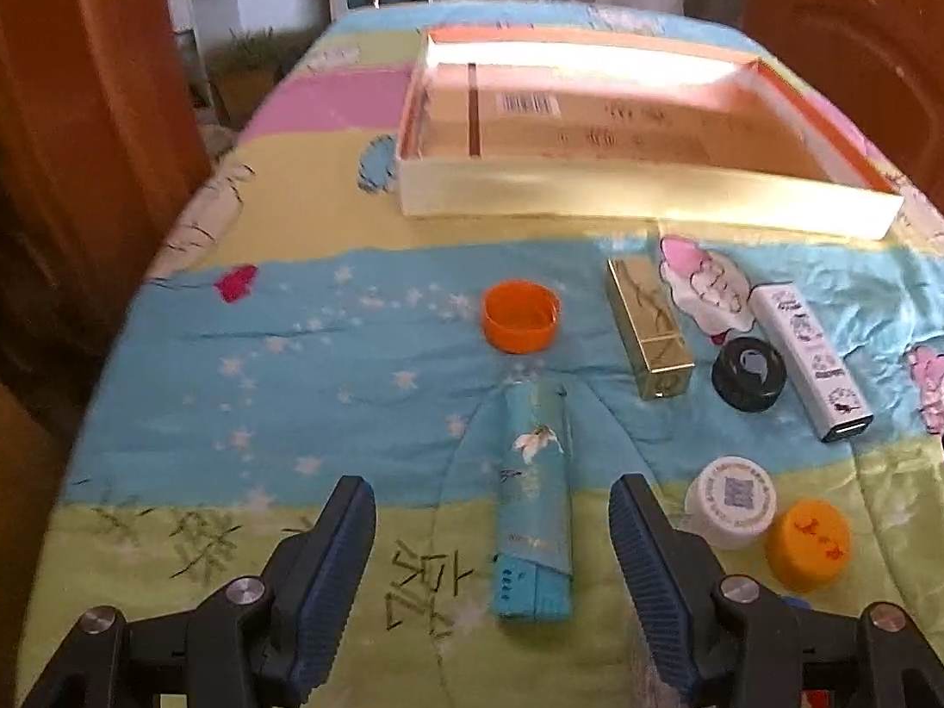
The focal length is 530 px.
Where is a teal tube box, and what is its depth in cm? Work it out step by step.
Pixel: (531, 497)
Opposite edges: (497, 496), (569, 496)
Apparent size = 569 - 497 = 72 px
Physical size ≈ 2.2 cm
Depth = focal length * physical size / apparent size = 530 * 2.2 / 72 = 16.2 cm
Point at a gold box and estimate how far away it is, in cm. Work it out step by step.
Pixel: (649, 327)
Opposite edges: (620, 335), (675, 316)
Apparent size = sqrt((675 - 620)^2 + (335 - 316)^2) = 58 px
Physical size ≈ 2.3 cm
Depth = focal length * physical size / apparent size = 530 * 2.3 / 58 = 21.0 cm
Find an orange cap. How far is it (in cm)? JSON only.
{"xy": [518, 315], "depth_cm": 20.7}
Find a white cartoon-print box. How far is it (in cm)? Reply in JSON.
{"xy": [814, 359], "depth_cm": 19.0}
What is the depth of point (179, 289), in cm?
21.8
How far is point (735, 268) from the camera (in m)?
0.239
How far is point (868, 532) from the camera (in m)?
0.152
